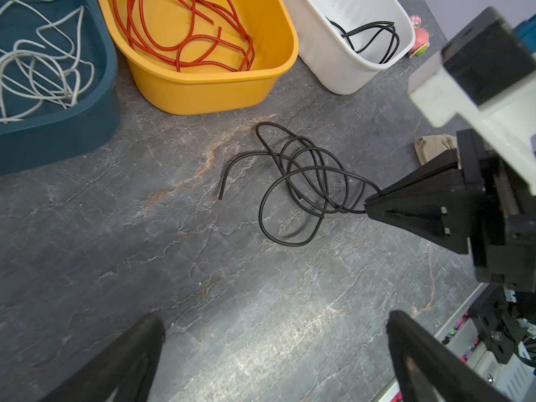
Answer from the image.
To move the teal bin at (31, 139) onto the spot where the white bin at (334, 66) is, which way and how far in camera left/right, up/down and forward/back? Give it in millimeters. Roughly is fine. Positive means right and up and forward. [224, 119, 143]
Which sideways move, left or right, lines the gripper up with the yellow bin at (209, 94)? left
i need to know: does the teal bin at (31, 139) go farther from the camera or closer to the camera when it's moved to the yellow bin at (209, 94)? farther
Which vertical image direction should the gripper follow to line up with the yellow bin at (209, 94)? up
